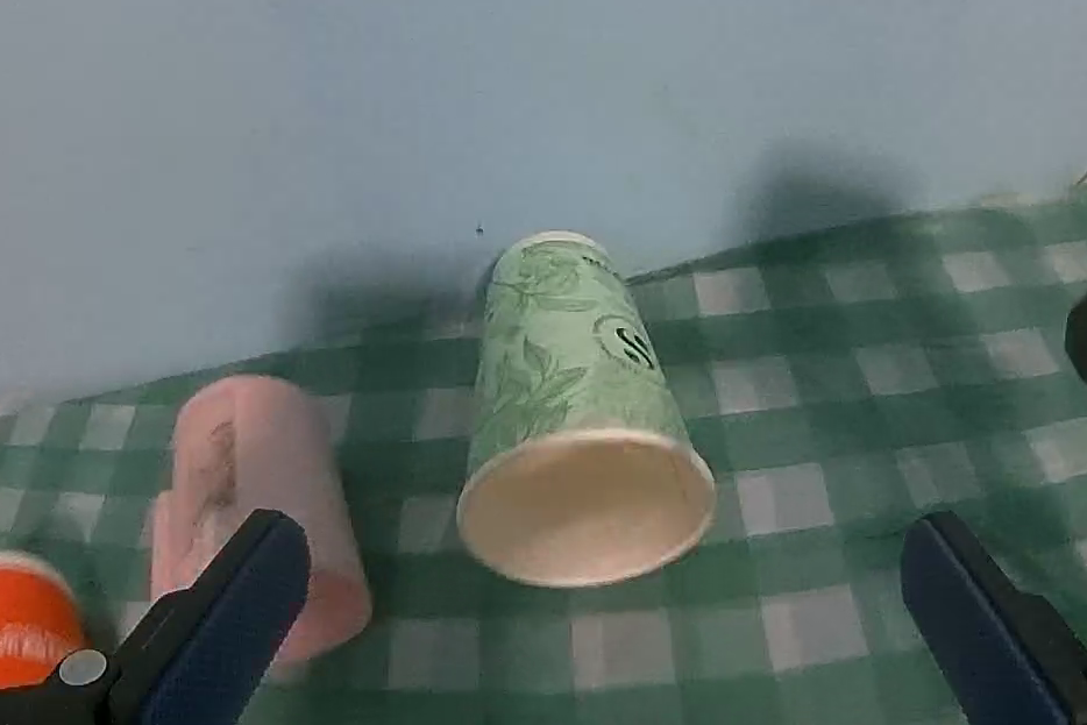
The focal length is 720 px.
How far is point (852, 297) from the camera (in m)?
0.340
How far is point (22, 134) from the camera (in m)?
0.242
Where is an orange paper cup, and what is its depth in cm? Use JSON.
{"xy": [20, 622], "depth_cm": 18.8}
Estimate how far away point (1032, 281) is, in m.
0.334
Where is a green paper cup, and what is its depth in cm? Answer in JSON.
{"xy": [589, 485], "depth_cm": 22.2}
